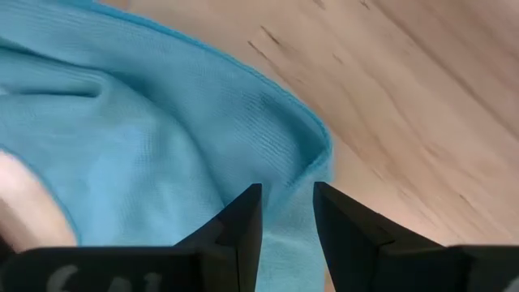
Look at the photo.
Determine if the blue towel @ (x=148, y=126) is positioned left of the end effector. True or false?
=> true
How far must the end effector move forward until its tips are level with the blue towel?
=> 1.7 inches ahead.
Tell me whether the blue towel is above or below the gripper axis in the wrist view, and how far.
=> About 0.7 inches up.
